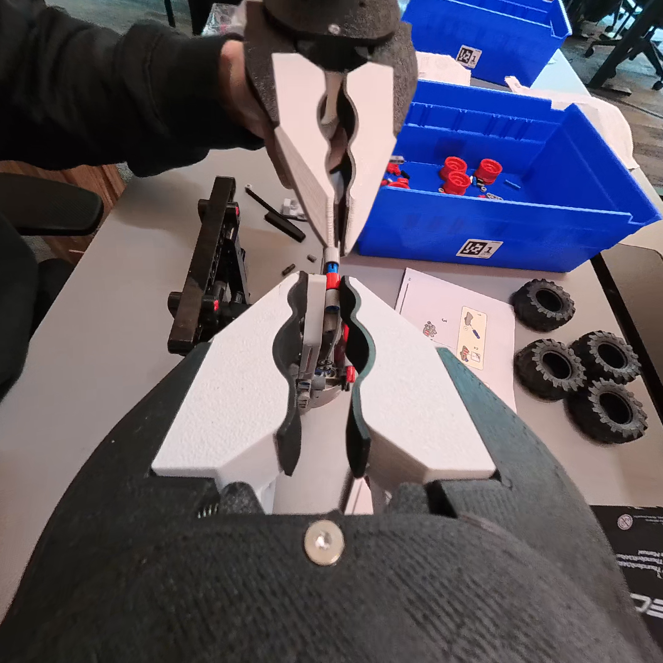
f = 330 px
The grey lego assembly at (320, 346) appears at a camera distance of 0.142 m.
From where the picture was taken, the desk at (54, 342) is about 0.279 m away.
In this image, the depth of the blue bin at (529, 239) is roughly 0.350 m.
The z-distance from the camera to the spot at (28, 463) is 0.238 m.
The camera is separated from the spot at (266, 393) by 0.080 m.
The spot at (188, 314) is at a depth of 0.114 m.
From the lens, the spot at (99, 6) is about 2.025 m away.
